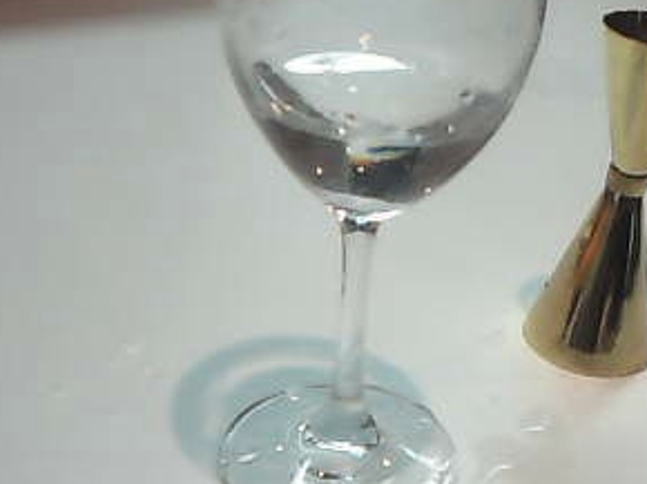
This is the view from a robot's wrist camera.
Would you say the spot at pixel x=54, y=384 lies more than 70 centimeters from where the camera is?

No

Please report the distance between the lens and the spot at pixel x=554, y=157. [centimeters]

Maybe 53.9 centimeters.

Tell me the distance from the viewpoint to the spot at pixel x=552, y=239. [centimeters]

Looks like 46.0 centimeters.

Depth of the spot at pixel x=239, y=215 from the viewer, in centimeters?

Roughly 45.9 centimeters from the viewpoint.

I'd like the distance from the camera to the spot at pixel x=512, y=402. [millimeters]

About 351 millimeters from the camera.

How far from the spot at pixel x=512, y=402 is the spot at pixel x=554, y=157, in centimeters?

The distance is about 22.2 centimeters.

